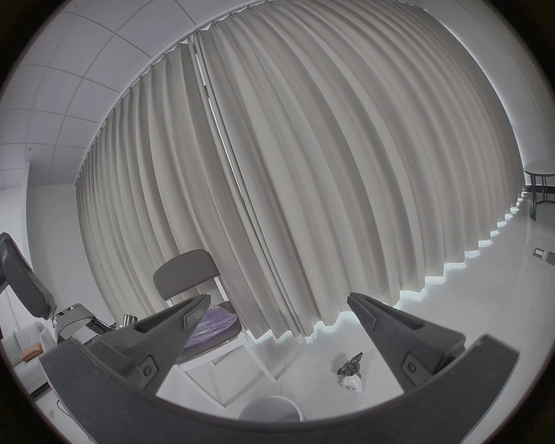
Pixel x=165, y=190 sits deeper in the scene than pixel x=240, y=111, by 5.8 in.
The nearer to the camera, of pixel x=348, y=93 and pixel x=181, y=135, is pixel x=348, y=93.
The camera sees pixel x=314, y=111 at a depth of 25.1 in.
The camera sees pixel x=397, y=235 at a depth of 25.4 in.
